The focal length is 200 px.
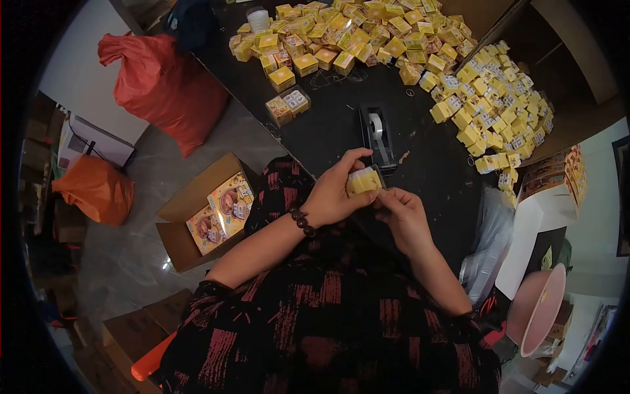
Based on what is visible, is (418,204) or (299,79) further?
(299,79)

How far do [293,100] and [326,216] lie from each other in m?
0.265

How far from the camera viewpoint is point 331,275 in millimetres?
249

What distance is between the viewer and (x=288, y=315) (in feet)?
0.614

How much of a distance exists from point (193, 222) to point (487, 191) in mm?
1107

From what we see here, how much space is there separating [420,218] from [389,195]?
62 mm

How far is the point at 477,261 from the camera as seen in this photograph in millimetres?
387

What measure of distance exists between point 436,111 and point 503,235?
37.9cm

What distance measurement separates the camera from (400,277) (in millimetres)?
268

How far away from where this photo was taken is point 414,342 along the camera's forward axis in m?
0.167

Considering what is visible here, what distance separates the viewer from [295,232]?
12.54 inches

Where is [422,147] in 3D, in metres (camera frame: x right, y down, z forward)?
(0.229, -0.120, 0.447)

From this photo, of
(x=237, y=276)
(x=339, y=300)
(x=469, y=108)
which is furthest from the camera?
(x=469, y=108)

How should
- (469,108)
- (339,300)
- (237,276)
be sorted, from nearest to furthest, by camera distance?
(339,300), (237,276), (469,108)

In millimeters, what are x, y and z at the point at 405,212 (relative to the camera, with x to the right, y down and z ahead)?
(115, 24, 290)

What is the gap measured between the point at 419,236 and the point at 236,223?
2.036ft

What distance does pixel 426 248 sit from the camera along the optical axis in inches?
10.98

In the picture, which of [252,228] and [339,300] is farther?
[252,228]

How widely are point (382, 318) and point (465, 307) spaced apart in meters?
0.217

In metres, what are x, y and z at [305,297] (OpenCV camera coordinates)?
(-0.026, 0.115, 0.207)

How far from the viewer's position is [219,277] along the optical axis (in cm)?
27.7

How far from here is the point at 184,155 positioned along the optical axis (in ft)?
3.263
